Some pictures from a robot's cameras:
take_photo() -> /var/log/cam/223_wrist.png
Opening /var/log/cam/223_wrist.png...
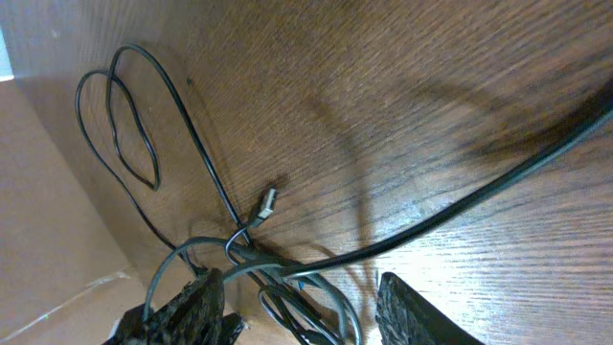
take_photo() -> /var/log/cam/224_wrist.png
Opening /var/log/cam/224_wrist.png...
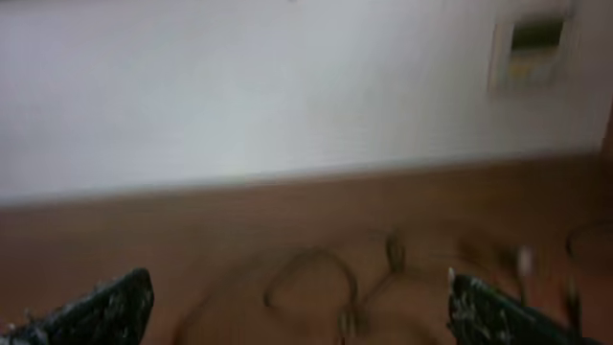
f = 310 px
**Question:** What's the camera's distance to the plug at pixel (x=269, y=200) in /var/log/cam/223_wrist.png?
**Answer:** 0.175 m

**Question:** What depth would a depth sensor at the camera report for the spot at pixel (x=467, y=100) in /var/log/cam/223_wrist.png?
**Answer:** 0.089 m

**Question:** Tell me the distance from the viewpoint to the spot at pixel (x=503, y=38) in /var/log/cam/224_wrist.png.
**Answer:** 0.541 m

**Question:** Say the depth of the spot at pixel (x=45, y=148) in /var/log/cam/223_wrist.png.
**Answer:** 0.585 m

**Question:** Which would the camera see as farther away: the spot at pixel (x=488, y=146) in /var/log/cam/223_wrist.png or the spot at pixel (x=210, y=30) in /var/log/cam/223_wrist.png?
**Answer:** The spot at pixel (x=210, y=30) in /var/log/cam/223_wrist.png

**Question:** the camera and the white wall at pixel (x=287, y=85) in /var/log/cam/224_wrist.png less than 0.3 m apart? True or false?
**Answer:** False

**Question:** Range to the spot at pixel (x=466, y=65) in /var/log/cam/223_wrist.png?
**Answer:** 0.085 m

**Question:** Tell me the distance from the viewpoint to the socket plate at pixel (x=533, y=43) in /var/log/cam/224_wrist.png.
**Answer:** 0.542 m

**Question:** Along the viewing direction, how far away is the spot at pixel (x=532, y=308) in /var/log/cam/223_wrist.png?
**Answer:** 0.102 m

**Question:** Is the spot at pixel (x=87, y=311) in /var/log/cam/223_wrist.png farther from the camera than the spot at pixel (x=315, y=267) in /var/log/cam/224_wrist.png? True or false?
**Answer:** True

